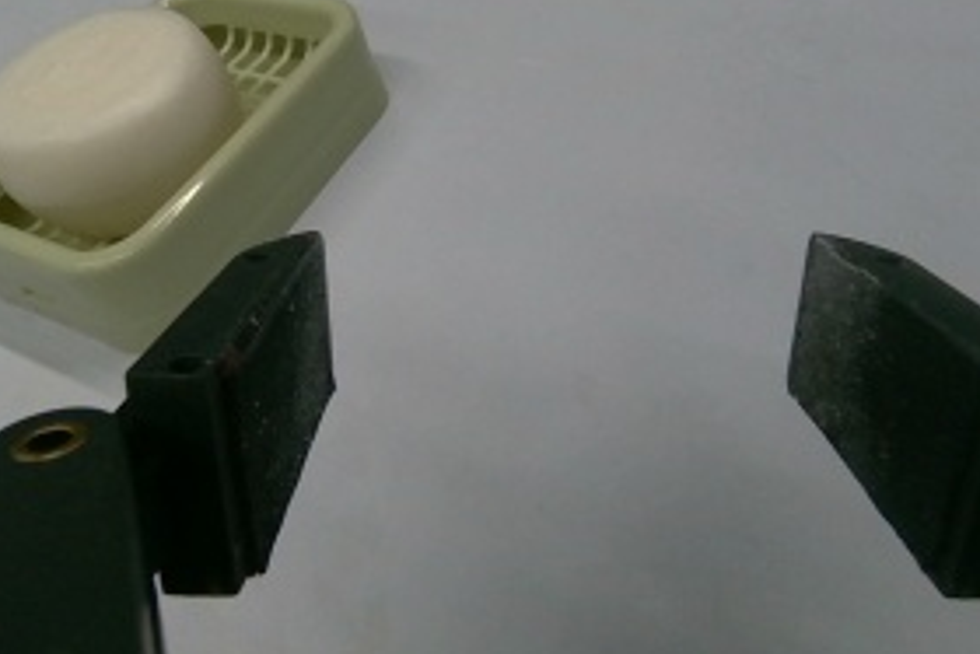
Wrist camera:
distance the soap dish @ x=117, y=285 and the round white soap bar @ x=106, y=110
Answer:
Straight line: 4.4 cm.
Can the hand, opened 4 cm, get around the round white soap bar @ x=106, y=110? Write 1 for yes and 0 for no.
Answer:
0
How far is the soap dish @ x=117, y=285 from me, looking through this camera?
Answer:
Around 18.5 cm.
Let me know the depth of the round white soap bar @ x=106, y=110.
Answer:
Around 18.8 cm.
